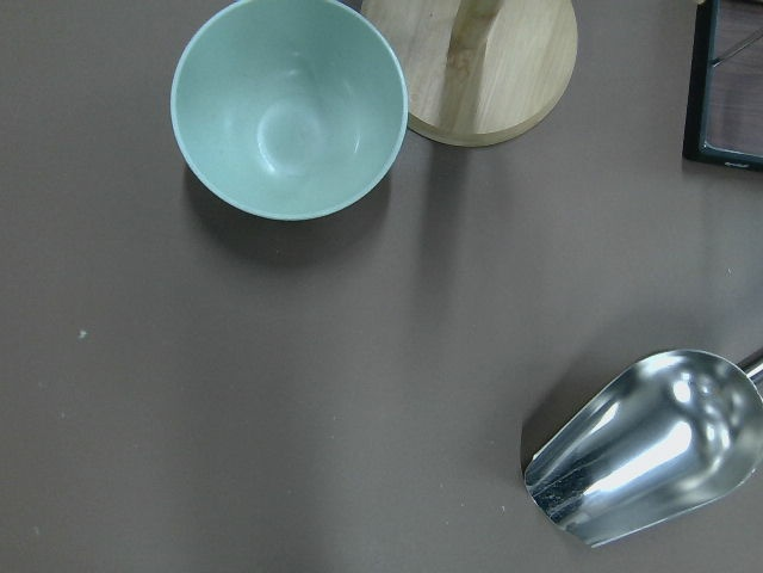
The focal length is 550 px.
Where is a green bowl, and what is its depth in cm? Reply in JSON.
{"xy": [290, 98], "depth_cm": 36.2}
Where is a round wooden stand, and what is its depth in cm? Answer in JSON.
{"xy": [489, 65], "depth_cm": 37.2}
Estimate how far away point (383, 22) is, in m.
0.371
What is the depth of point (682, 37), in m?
0.395
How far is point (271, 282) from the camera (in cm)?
36.5
